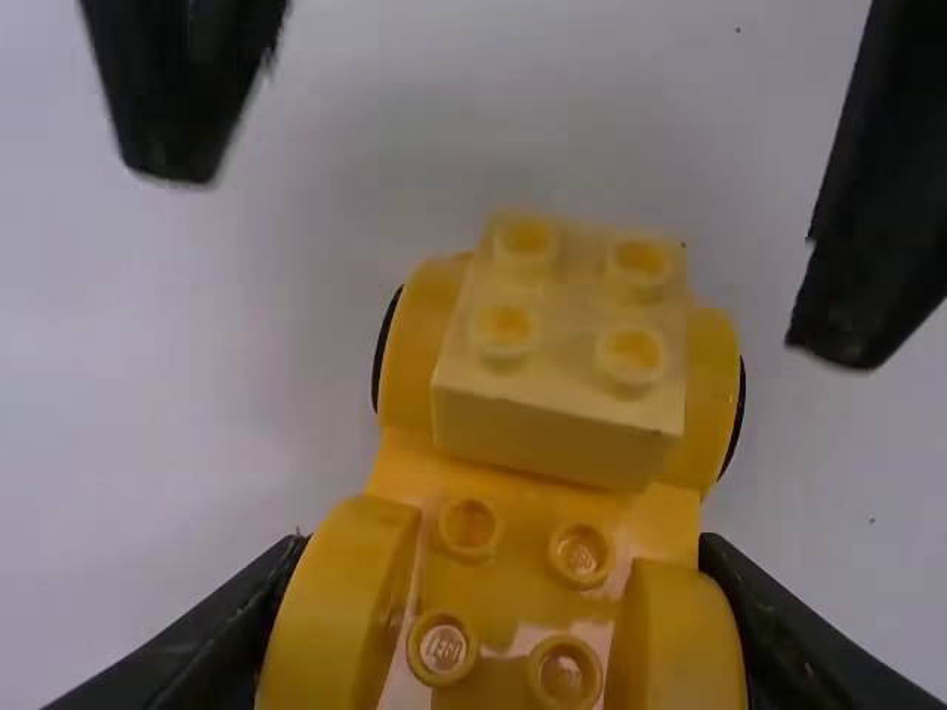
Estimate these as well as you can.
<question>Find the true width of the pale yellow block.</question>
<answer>Roughly 0.031 m.</answer>
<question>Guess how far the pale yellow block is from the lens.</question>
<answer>Close to 0.074 m.</answer>
